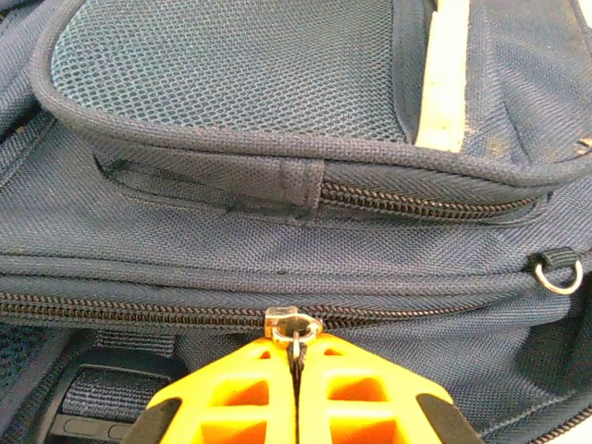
<question>Can you tell how far the spot at pixel [215, 286] is from the camera?</question>
<answer>Close to 8.2 centimetres.</answer>
<question>The spot at pixel [235, 105] and the spot at pixel [342, 161]: distance?</question>
<answer>Estimated: 2.6 centimetres.</answer>
<question>How far does the spot at pixel [235, 105] lie from the point of view of this shot?</question>
<answer>Depth: 7.7 centimetres.</answer>
<question>Now find how far the spot at pixel [394, 316] is from the spot at pixel [452, 98].</question>
<answer>Approximately 5.3 centimetres.</answer>
<question>The spot at pixel [452, 98] is how far from the camera?</question>
<answer>Its depth is about 8.2 centimetres.</answer>
